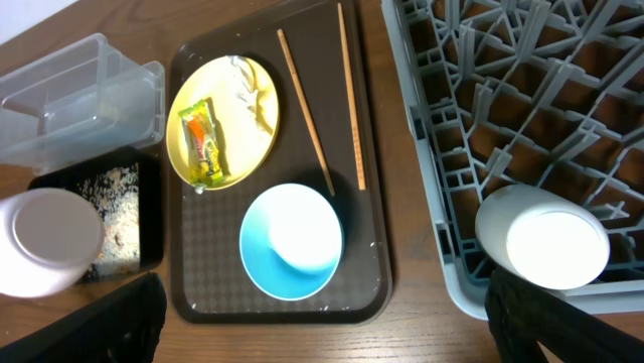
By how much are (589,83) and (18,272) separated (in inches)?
22.33

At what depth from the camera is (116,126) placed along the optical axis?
44.7 cm

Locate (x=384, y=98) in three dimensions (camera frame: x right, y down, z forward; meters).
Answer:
(0.074, -0.092, 0.369)

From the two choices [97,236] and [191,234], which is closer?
[97,236]

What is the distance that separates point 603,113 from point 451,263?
0.659ft

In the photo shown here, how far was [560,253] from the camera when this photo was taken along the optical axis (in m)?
0.202

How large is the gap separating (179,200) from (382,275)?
0.990ft

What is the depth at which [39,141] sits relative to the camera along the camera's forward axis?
46.4 centimetres

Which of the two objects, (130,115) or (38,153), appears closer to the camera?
(130,115)

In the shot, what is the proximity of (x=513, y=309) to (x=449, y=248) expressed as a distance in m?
0.175

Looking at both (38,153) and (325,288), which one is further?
(38,153)

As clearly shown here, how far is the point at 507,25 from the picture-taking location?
0.315m

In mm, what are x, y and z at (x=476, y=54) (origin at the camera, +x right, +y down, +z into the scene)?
(159, -126, 328)

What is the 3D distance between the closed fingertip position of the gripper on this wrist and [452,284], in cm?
16.9

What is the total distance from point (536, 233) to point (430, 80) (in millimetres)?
199

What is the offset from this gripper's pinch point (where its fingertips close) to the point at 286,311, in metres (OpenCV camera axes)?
(-0.038, 0.116, 0.281)

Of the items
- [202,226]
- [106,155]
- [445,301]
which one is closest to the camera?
[445,301]

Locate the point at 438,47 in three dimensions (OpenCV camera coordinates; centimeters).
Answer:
(12.5, -13.8, 34.1)

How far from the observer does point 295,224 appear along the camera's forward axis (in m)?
0.381

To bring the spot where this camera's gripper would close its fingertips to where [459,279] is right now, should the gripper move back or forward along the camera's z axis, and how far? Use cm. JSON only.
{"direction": "forward", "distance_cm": 13.8}

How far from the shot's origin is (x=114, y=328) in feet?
0.246

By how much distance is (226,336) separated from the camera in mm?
403

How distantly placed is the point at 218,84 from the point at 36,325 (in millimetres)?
515

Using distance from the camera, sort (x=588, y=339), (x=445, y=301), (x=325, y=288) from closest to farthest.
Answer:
1. (x=588, y=339)
2. (x=445, y=301)
3. (x=325, y=288)

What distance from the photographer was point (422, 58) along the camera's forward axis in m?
0.350

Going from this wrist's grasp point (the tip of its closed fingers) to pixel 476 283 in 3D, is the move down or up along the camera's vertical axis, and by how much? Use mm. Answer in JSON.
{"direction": "down", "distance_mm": 57}

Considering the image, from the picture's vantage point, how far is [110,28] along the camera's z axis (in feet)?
1.963
